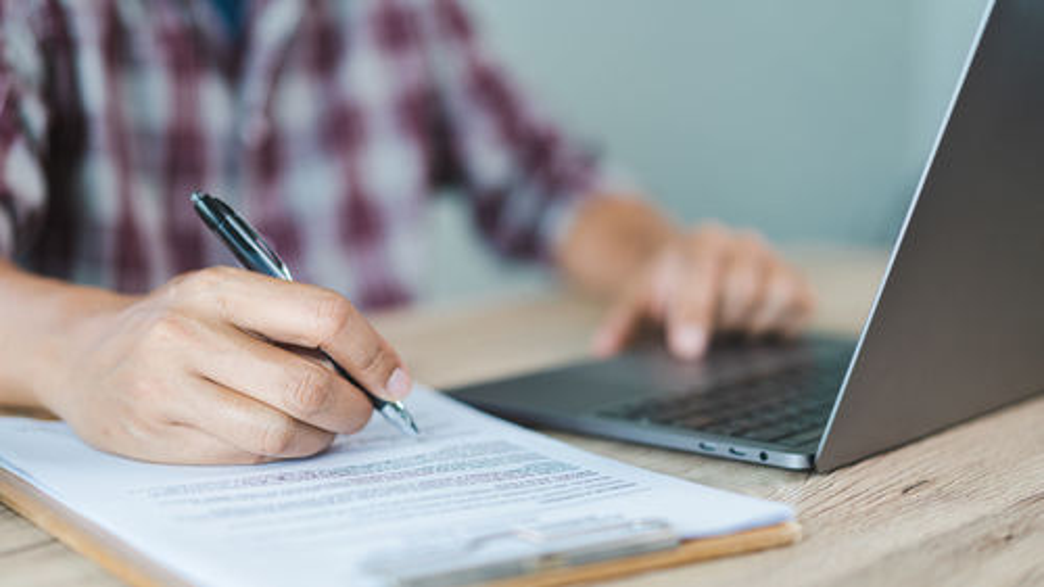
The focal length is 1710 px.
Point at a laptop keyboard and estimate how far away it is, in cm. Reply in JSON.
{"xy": [750, 406], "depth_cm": 83.5}
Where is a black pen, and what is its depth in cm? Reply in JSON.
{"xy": [278, 270], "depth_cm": 77.7}
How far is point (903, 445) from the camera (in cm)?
77.8
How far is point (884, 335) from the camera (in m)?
0.713
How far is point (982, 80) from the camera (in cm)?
69.9
